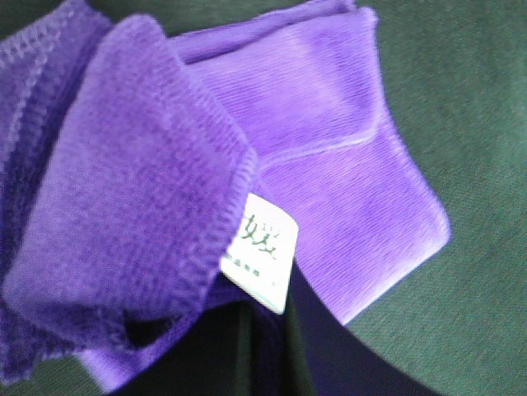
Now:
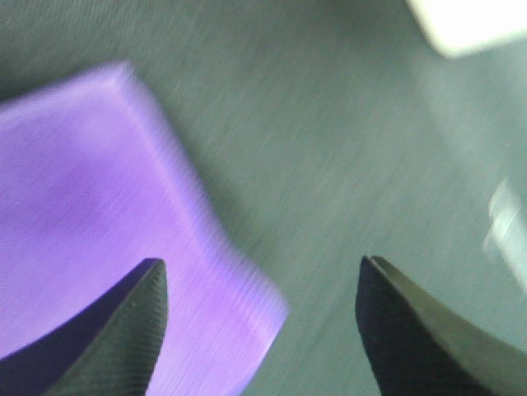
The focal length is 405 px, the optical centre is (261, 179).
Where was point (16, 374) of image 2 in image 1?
on the gripper
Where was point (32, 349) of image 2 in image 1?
on the gripper
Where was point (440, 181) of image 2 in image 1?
out of view
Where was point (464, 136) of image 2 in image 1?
out of view
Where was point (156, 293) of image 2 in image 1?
on the gripper
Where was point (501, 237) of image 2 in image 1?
out of view
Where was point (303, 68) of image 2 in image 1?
out of view
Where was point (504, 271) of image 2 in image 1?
out of view
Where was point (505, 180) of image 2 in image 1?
out of view
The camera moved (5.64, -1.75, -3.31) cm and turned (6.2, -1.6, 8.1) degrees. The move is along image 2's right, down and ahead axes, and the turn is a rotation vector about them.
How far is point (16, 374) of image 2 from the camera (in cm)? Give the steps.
Match in image 1: it moves with the camera, so can't triangulate
Estimated depth ≈ 6.4 cm
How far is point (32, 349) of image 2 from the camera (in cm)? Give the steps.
Match in image 1: it moves with the camera, so can't triangulate
Estimated depth ≈ 7.2 cm
